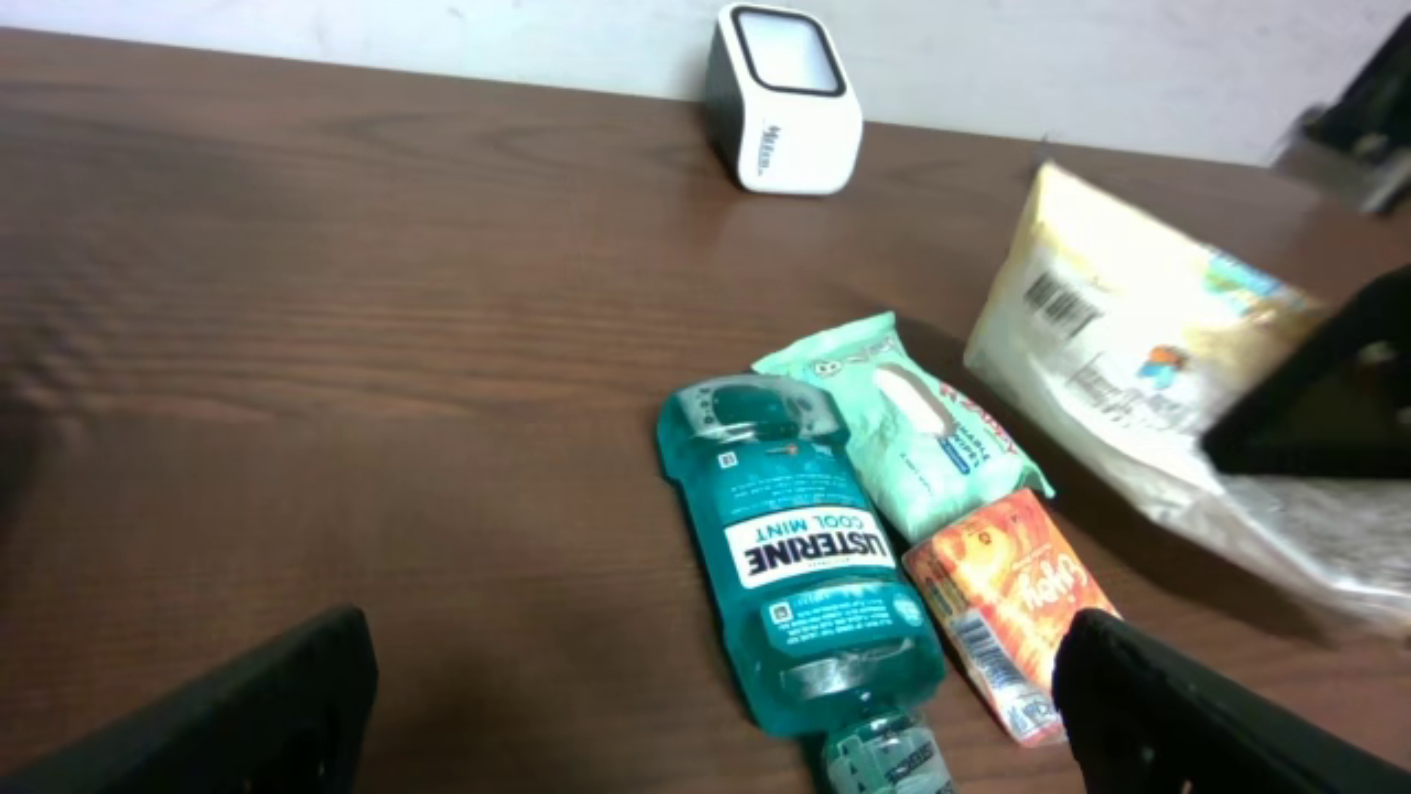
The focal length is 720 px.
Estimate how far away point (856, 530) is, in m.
0.244
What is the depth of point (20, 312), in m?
0.283
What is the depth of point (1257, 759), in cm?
6.2
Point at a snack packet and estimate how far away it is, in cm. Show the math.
Position in the image: (1006, 585)
Edges: (963, 661), (1090, 573)
Size in pixels = √((1090 − 963)² + (661 − 573)²) = 155 px
Real size ≈ 5.3 cm
Depth = focal length × real size / size in pixels = 720 × 5.3 / 155 = 24.6 cm
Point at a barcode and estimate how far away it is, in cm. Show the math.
Position in the image: (1054, 301)
Edges: (1033, 284), (1086, 324)
Size in pixels = √((1086 − 1033)² + (324 − 284)²) = 66 px
Real size ≈ 2.5 cm
Depth = focal length × real size / size in pixels = 720 × 2.5 / 66 = 27.3 cm
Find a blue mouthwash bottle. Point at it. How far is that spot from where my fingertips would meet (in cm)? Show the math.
Where the fingertips would meet: at (703, 652), depth ≈ 9.5 cm
Blue mouthwash bottle: at (830, 636), depth ≈ 21.2 cm
Forward = object depth − fingertip depth = 21.2 − 9.5 = 11.7 cm
Right of the fingertips ≈ 3.6 cm
Down from the fingertips ≈ 3.7 cm
Total distance = √(forward² + right² + down²) = √(11.7² + 3.6² + 3.7²) = 12.8 cm
